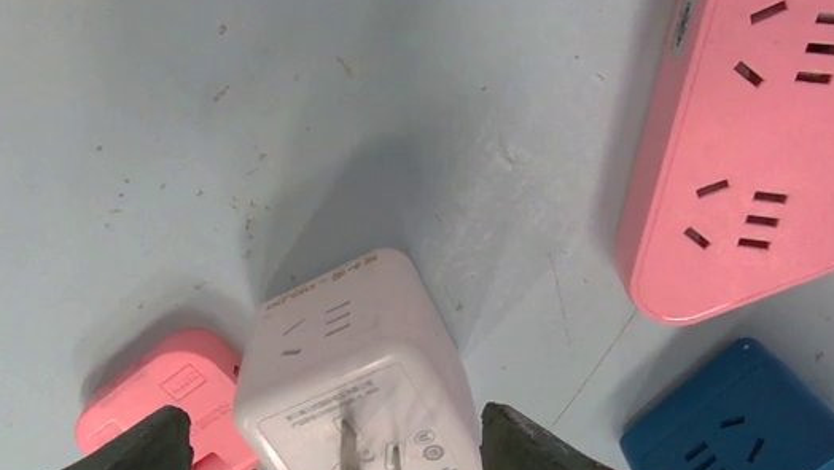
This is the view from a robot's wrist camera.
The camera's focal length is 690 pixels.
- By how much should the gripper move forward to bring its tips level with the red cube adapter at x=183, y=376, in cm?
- Along where the gripper points, the separation between its tips and the red cube adapter at x=183, y=376 is 5.4 cm.
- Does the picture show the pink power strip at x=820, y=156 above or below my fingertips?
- In the picture, the pink power strip at x=820, y=156 is above the fingertips.
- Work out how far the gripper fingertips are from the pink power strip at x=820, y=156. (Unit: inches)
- The straight-line distance between the gripper tips and the pink power strip at x=820, y=156 is 5.4 in.
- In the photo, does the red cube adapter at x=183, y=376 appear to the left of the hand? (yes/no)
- Yes
